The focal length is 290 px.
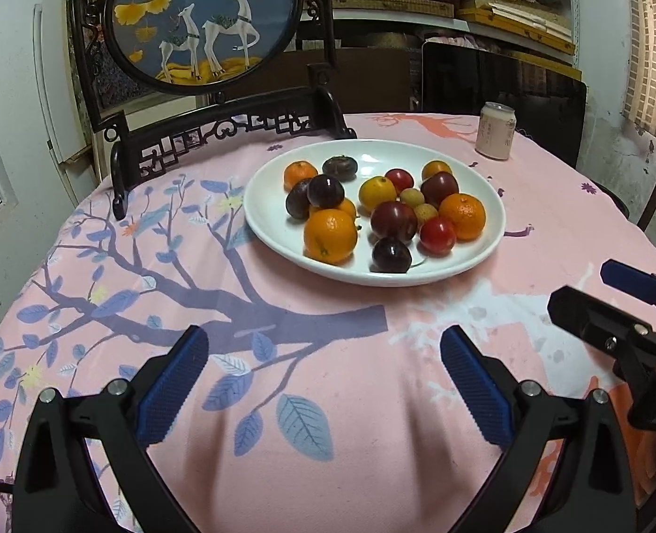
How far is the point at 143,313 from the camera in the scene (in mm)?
203

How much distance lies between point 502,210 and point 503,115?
250mm

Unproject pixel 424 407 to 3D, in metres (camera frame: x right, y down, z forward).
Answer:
(0.057, 0.084, 0.150)

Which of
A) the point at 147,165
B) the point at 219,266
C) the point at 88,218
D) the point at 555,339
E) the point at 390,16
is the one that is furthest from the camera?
the point at 390,16

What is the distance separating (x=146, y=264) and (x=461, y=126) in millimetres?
624

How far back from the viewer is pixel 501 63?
82.7 centimetres

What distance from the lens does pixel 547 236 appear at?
254 mm

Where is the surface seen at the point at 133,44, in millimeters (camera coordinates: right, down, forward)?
(-266, -296, 233)

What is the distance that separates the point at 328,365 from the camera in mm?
175

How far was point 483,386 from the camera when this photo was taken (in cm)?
7.7

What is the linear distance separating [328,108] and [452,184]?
28.5 centimetres

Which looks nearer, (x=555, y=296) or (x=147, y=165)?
(x=555, y=296)

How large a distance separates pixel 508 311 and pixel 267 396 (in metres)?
0.19

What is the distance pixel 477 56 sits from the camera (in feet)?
2.65

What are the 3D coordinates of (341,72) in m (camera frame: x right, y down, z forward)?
(0.056, -0.759, 0.950)

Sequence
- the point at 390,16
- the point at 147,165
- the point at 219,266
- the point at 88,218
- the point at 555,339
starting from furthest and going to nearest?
the point at 390,16 > the point at 147,165 > the point at 88,218 > the point at 219,266 > the point at 555,339

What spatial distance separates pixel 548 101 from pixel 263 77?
1.51 metres

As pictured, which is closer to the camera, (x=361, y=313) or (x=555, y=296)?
(x=555, y=296)

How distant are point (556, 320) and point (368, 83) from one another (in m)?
1.16

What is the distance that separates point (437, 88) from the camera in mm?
918

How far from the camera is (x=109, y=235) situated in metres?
0.29

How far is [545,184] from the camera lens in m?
0.34

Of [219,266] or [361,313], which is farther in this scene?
[219,266]
